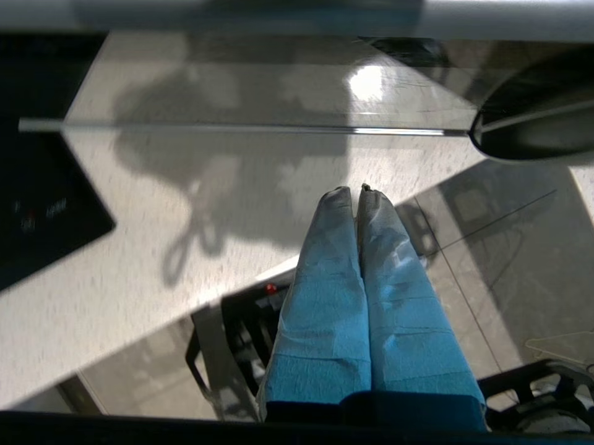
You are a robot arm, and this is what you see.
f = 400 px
* **depth of the spot at pixel <60, 259> (millimeters):** 373
* **depth at the spot at pixel <203, 144> (millimeters):** 352
* **depth to the spot at pixel <114, 318> (millimeters):** 382
* **the spot at pixel <80, 230> observed depth (millimeters):** 367
* **3D dist the spot at pixel <195, 165> to the spot at pixel <80, 230> (millimeters):** 121
* **distance camera to the spot at pixel <111, 339> (millimeters):** 385
* **the spot at pixel <85, 334> camera depth (millimeters):** 386
* **measured depth of the spot at pixel <195, 165> (millimeters):** 356
